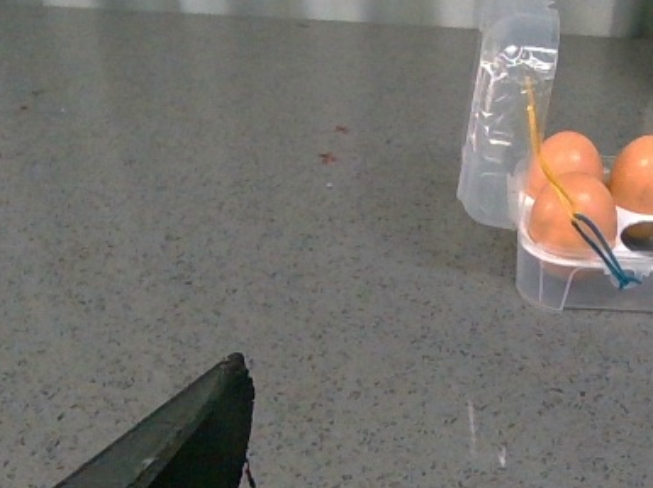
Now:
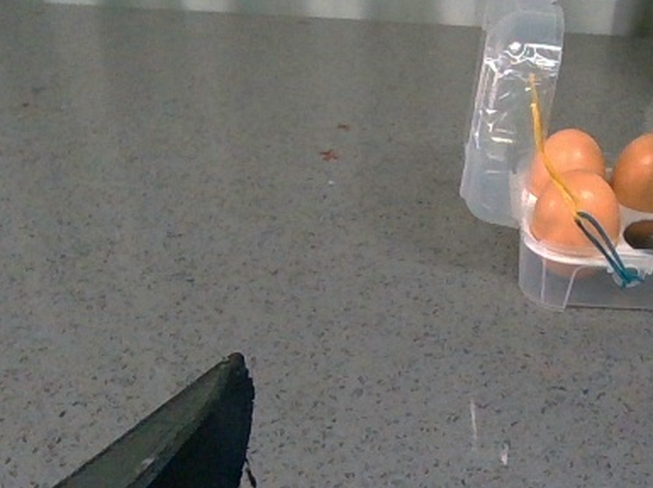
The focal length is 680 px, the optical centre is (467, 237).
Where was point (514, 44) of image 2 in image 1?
[510, 47]
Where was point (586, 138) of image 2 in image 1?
[583, 140]
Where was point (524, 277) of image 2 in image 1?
[522, 279]
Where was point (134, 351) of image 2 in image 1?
[133, 354]
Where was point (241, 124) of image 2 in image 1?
[240, 127]
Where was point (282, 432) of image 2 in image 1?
[280, 435]
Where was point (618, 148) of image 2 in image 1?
[615, 150]
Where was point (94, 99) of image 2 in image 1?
[93, 101]
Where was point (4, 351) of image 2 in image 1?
[2, 354]
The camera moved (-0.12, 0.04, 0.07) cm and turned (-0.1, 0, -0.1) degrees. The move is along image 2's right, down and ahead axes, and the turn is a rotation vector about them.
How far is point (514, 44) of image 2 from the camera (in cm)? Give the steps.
Same point in image 1: (510, 47)
Lens distortion: small
Without the rotation = (510, 47) rotated by (0.1, 0, 0.1) degrees = (510, 46)
Disparity in x = 510 - 514 = -4 px, too small to triangulate
Estimated depth: about 26.6 cm
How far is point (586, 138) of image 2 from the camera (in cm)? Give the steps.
Same point in image 1: (583, 140)
Lens distortion: small
Without the rotation = (583, 140) rotated by (0.1, 0, 0.1) degrees = (583, 139)
Disparity in x = 583 - 586 = -3 px, too small to triangulate
Estimated depth: about 35.7 cm
